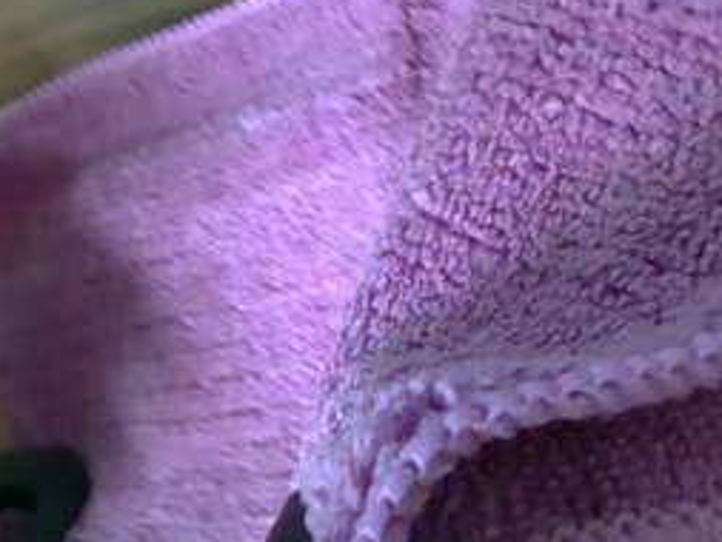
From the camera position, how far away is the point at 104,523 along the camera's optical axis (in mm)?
228

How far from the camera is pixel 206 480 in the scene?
0.209m

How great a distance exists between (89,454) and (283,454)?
6.5 cm

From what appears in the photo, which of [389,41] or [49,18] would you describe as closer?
[389,41]

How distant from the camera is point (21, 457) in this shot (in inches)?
9.03

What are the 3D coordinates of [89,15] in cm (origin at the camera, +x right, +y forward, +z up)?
(-7.6, 25.6, 7.2)

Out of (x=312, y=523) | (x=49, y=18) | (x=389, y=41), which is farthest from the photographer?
(x=49, y=18)

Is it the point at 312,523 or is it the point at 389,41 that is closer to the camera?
the point at 312,523

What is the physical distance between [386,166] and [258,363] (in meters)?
0.053

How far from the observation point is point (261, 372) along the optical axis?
0.654 ft

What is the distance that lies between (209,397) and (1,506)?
6.3 cm

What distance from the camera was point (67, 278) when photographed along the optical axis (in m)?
0.235

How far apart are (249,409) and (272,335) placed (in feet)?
0.057

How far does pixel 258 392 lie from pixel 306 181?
47 millimetres

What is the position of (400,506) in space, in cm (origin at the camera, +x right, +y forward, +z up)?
(0.3, 7.7, -1.9)

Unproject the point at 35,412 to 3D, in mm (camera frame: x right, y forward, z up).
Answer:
(-86, 245, -37)

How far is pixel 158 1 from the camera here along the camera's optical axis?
238mm

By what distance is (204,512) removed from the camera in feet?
0.687

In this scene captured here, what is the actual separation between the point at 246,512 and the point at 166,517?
0.083 feet

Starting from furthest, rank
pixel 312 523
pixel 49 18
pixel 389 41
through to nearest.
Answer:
1. pixel 49 18
2. pixel 389 41
3. pixel 312 523

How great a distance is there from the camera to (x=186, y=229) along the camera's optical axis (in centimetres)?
21.2

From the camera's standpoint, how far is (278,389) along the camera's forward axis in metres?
0.197
